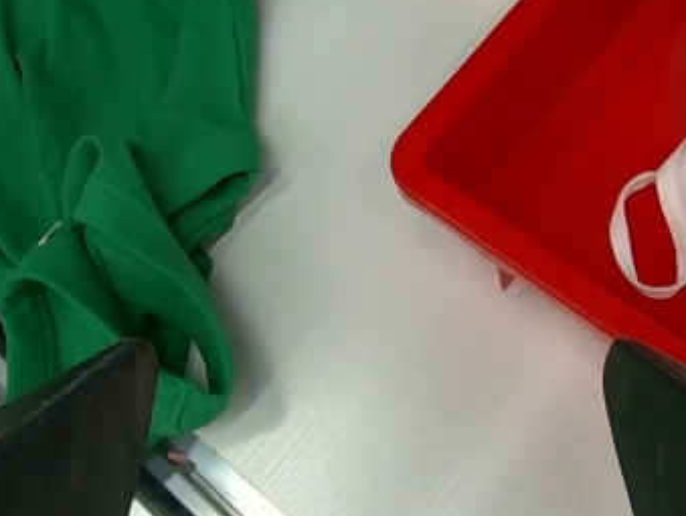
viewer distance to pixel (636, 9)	40.2 centimeters
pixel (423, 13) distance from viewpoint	44.9 centimeters
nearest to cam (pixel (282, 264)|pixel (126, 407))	Pixel (126, 407)
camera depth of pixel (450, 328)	37.9 centimeters
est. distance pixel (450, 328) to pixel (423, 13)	18.7 centimeters
